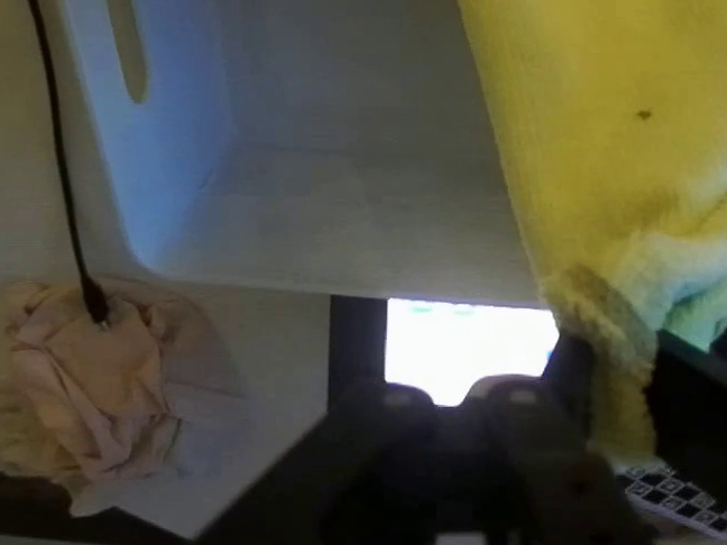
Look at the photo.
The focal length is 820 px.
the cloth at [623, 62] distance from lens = 16.9 cm.
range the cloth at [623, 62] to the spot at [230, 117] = 46.6 cm.
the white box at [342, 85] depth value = 58.6 cm.
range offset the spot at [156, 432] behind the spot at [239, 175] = 18.7 cm.
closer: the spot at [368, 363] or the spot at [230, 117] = The spot at [230, 117].
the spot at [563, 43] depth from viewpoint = 17.2 cm.
